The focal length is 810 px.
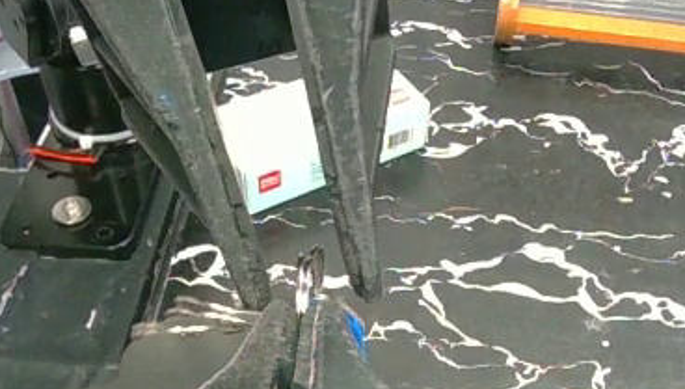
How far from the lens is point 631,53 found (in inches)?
20.90

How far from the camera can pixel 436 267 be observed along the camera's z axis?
398 mm

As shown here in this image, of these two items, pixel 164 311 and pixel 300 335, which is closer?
pixel 300 335

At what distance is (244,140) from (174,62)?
26.4 centimetres

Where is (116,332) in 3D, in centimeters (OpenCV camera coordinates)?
(-10.5, 6.4, 37.2)

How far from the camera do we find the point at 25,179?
43.6cm

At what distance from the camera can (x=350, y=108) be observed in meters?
0.156

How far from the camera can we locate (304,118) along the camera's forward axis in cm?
43.2

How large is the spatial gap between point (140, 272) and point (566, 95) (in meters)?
0.276

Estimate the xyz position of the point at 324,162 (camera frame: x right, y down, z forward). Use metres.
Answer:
(-0.003, -0.006, 0.160)

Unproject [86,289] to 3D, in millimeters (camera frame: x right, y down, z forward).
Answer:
(-124, 46, 390)

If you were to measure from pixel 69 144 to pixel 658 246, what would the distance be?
1.042ft

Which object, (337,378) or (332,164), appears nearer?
(337,378)

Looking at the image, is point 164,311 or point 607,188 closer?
point 164,311

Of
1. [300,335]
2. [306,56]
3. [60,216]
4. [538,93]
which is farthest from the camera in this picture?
[538,93]

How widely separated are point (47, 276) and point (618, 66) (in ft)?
1.202

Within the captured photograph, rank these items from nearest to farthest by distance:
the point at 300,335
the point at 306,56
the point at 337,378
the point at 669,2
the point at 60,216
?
the point at 337,378, the point at 300,335, the point at 306,56, the point at 60,216, the point at 669,2

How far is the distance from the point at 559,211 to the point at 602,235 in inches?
1.00

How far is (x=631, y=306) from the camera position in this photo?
38.0 centimetres

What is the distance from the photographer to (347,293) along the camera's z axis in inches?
15.25

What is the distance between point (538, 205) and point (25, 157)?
11.37 inches

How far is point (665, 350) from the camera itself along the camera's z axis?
0.362 meters

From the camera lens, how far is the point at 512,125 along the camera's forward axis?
1.563 ft
